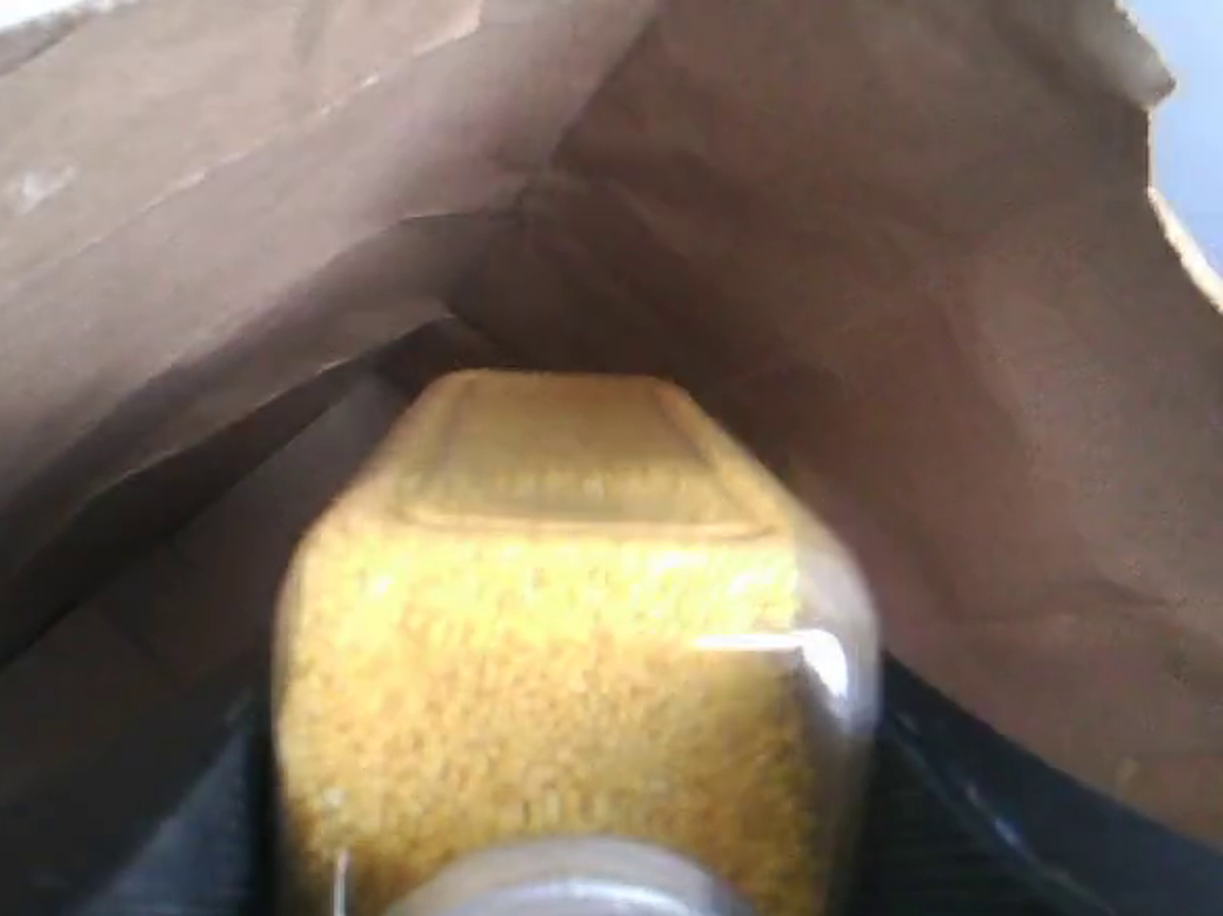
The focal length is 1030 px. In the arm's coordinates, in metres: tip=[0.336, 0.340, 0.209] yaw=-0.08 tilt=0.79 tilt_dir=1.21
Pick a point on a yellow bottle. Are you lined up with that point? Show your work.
Yellow bottle: at (568, 687)
Spot straight below the gripper: (565, 747)
Error right in the image ≈ -0.012 m
Error up in the image ≈ -0.001 m
Image right, in the arm's axes = (cos(yaw), sin(yaw)) = (cos(-0.08), sin(-0.08)) = (0.997, -0.080)
Image up, in the arm's axes = (-sin(yaw), cos(yaw)) = (0.080, 0.997)
Move = error right × image right + error up × image up = -0.012 × (0.997, -0.080) + (-0.001) × (0.080, 0.997) = (-0.012, 0.000) m
New position = tip + move = (0.336, 0.340) + (-0.012, 0.000) = (0.324, 0.340) m
Length of the move = √((-0.012)² + 0.000²) = 0.012 m
Lined up (within 0.02 m)? 0.012 < 0.02, so yes
